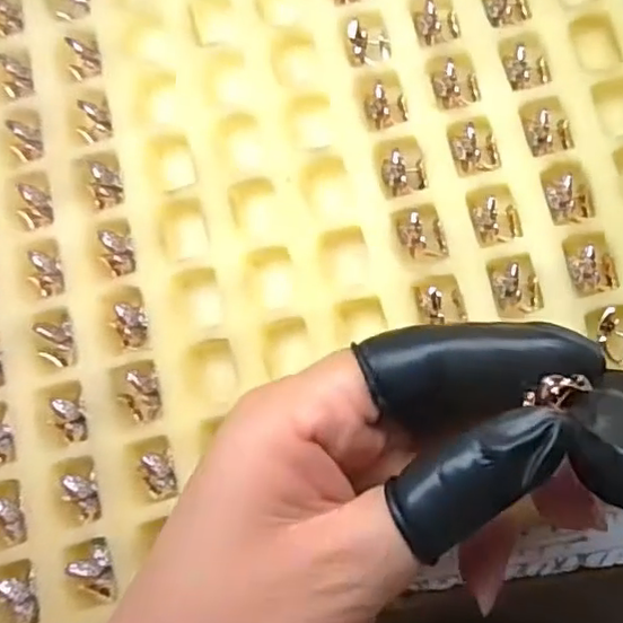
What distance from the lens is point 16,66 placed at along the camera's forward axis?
10.33 inches

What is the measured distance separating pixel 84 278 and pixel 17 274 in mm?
22

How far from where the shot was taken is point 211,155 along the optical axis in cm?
24.3

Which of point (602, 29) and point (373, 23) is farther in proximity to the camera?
point (373, 23)

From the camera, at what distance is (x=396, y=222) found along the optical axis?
22.5 centimetres

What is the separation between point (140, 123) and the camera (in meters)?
0.252

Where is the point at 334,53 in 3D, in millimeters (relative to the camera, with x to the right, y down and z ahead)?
(9, -92, 237)

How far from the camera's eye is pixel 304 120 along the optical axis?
0.238 metres

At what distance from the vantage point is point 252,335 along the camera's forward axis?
0.765 feet

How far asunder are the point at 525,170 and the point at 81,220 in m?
0.152

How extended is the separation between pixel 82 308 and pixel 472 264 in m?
0.130

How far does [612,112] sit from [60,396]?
206 mm

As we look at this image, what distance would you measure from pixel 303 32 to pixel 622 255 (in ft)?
0.446

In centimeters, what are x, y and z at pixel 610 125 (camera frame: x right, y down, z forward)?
(10.1, -6.3, 21.2)

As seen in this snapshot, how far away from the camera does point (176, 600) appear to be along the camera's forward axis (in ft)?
0.513

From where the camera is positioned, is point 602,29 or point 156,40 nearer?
point 602,29

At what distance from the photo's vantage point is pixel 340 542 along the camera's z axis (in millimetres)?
149

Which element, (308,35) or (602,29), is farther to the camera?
(308,35)

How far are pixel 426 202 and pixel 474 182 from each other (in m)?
0.018

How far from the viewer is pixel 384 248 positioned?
22.4cm

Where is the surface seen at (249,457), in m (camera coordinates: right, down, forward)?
(-0.011, 0.030, 0.155)
